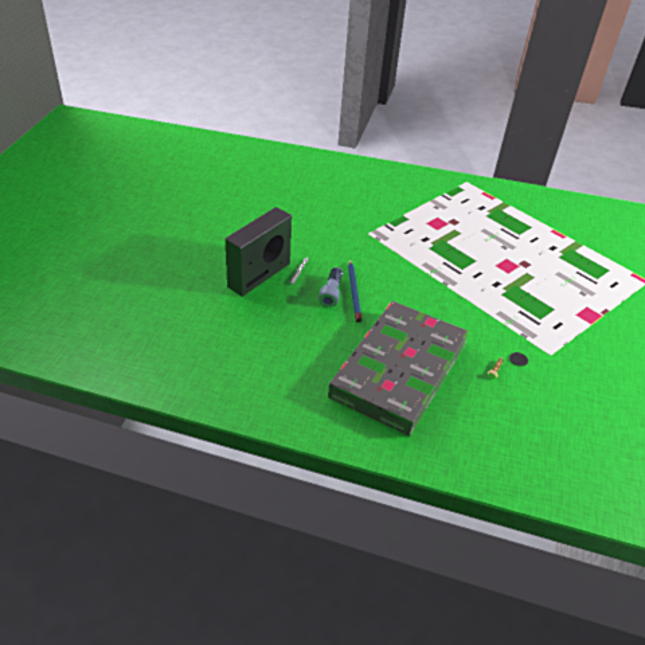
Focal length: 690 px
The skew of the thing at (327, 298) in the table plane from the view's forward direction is 9 degrees.
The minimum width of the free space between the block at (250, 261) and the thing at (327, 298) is 6 cm.
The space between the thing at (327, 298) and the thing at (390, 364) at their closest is 6 cm.
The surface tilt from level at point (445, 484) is 2 degrees.
